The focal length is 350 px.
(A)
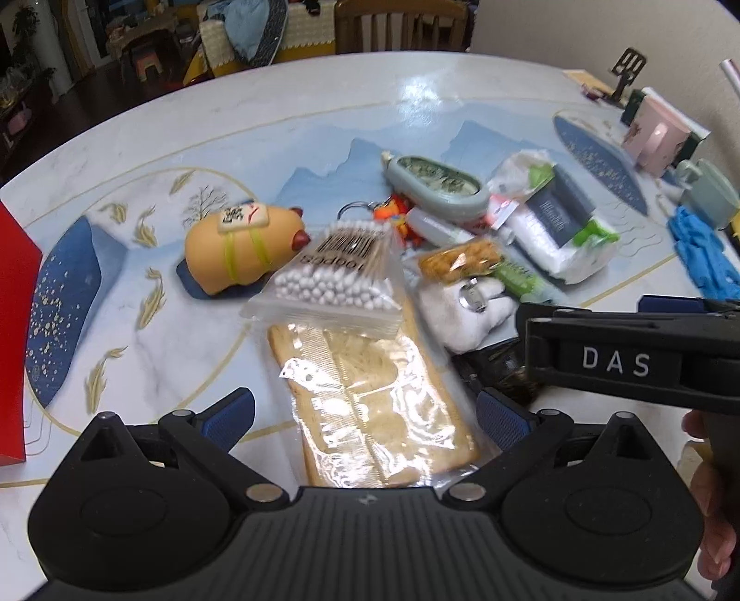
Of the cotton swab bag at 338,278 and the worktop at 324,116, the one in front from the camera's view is the cotton swab bag.
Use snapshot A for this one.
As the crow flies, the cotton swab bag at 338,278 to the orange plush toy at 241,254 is 6.4 centimeters.
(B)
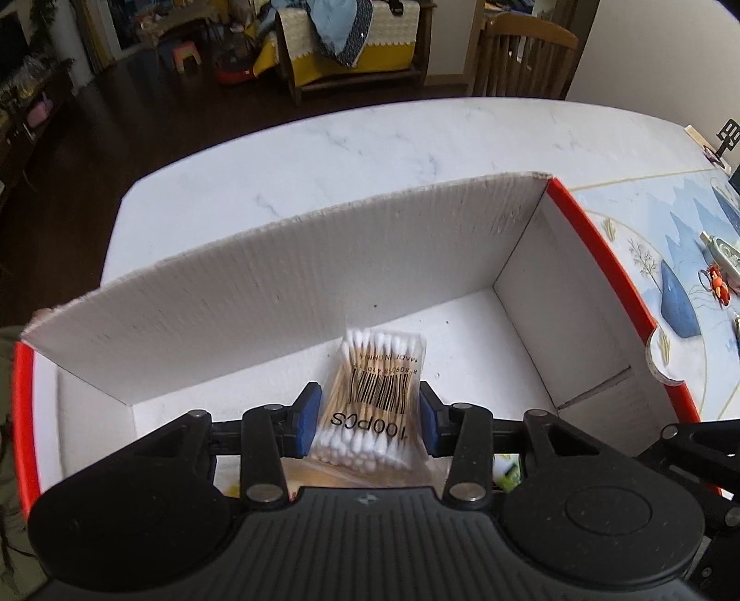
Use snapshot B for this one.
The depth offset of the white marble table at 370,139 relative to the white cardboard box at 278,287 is 17.1 centimeters.
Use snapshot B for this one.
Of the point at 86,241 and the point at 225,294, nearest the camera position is the point at 225,294.
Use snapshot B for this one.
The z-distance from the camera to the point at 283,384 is 20.6 centimeters.
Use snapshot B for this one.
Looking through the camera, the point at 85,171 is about 142.3 centimeters away.
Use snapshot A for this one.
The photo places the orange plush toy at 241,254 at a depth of 18.5 centimeters.
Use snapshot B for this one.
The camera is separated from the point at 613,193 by 31.4 centimeters.
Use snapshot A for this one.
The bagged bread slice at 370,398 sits 16.2 centimeters from the camera.
